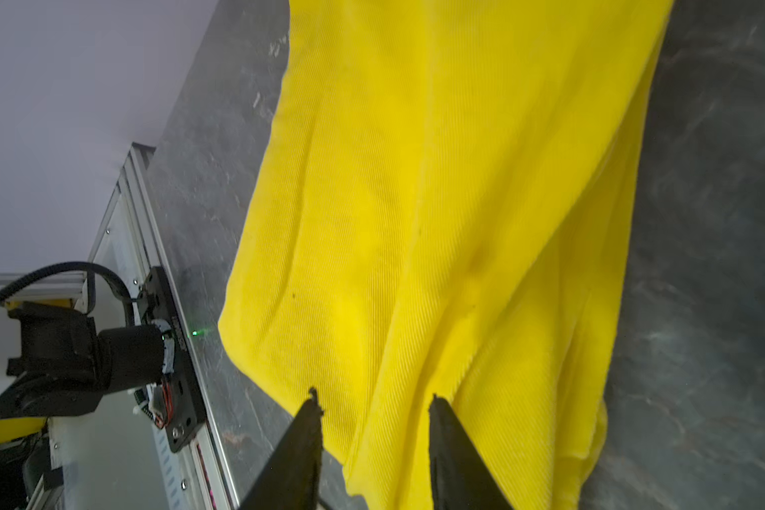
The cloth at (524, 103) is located 125 millimetres from the end effector's fingertips.
